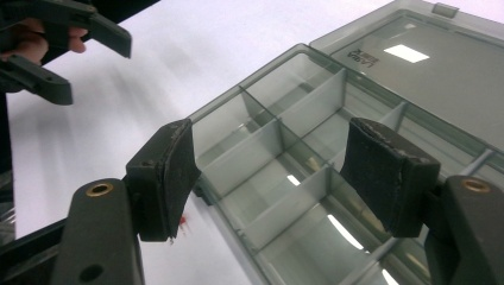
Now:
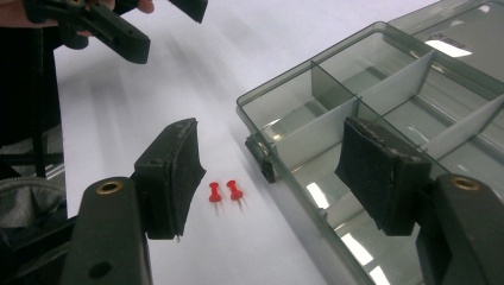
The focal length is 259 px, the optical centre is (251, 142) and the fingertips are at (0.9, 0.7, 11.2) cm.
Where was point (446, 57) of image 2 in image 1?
[355, 74]
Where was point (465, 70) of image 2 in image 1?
[370, 85]
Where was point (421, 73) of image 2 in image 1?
[339, 88]
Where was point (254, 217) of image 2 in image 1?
[196, 242]
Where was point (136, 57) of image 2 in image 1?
[59, 100]
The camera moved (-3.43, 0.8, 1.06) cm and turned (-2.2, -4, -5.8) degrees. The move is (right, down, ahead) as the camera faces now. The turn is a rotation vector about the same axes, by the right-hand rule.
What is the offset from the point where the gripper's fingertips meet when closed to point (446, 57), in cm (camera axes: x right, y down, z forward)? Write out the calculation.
Same point in image 1: (355, 74)
Lens distortion: small
Corrected for the turn = (355, 74) rotated by (2.2, 4, 5.8) degrees = (385, 73)
Parallax in x = 385 − 446 = -61 px
Pixels from centre = 385 − 251 = 134 px
Depth = (focal length × move right − pixels from centre × move ahead) ÷ parallax = (259 × (-3.43) − 134 × 1.06) ÷ (-61) = (-888.37 − 142.04) ÷ (-61) = -1030.41 ÷ (-61) = 16.9 cm
Right of the camera = (x − centre x) × depth ÷ focal length = (446 − 251) × 16.9 ÷ 259 = 12.7 cm
Down from the camera = (y − centre y) × depth ÷ focal length = (57 − 142) × 16.9 ÷ 259 = -5.5 cm
Offset = (right, down, depth) − fingertips = (12.7, -5.5, 16.9) − (0.9, 0.7, 11.2) = (11.8, -6.2, 5.7) cm
Between the fingers? no
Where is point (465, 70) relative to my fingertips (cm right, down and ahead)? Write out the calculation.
Same point in image 1: (370, 85)
Lens distortion: small
Corrected for the turn = (370, 85) rotated by (2.2, 4, 5.8) degrees = (400, 86)
Parallax in x = 400 − 465 = -65 px
Pixels from centre = 400 − 251 = 149 px
Depth = (focal length × move right − pixels from centre × move ahead) ÷ parallax = (259 × (-3.43) − 149 × 1.06) ÷ (-65) = (-888.37 − 157.94) ÷ (-65) = -1046.31 ÷ (-65) = 16.1 cm
Right of the camera = (x − centre x) × depth ÷ focal length = (465 − 251) × 16.1 ÷ 259 = 13.3 cm
Down from the camera = (y − centre y) × depth ÷ focal length = (70 − 142) × 16.1 ÷ 259 = -4.5 cm
Offset = (right, down, depth) − fingertips = (13.3, -4.5, 16.1) − (0.9, 0.7, 11.2) = (12.4, -5.2, 4.9) cm
Between the fingers? no
